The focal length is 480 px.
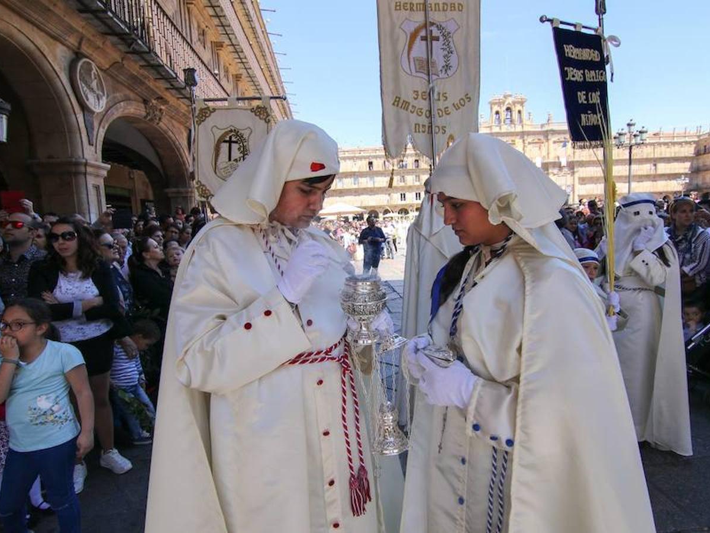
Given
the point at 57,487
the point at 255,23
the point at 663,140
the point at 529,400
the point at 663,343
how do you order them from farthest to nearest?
the point at 663,140 > the point at 255,23 > the point at 663,343 > the point at 57,487 > the point at 529,400

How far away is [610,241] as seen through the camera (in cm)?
291

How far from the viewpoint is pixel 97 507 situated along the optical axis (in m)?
3.34

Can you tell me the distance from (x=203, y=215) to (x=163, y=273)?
3540 millimetres

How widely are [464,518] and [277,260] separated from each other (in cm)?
122

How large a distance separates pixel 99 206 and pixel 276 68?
97.2 ft

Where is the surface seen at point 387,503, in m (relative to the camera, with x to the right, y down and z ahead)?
(0.17, 1.21, 2.45)

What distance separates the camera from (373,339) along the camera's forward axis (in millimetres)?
1717

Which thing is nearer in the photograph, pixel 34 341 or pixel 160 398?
pixel 160 398

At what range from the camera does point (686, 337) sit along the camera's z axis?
5018 mm

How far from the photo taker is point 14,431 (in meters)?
2.63

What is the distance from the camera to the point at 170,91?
11.2 metres

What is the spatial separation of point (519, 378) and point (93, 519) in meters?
3.08

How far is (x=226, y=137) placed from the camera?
18.9 ft

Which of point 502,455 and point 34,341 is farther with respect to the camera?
point 34,341

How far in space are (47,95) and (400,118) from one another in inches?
223

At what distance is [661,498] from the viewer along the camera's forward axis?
3110 millimetres

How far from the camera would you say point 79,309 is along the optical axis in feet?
11.3

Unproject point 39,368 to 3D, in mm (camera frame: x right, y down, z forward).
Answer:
(-1734, 559, 2685)

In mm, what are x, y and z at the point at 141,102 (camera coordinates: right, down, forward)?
(-4386, -3361, 9955)

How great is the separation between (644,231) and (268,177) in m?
3.37

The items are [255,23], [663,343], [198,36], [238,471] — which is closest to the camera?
[238,471]
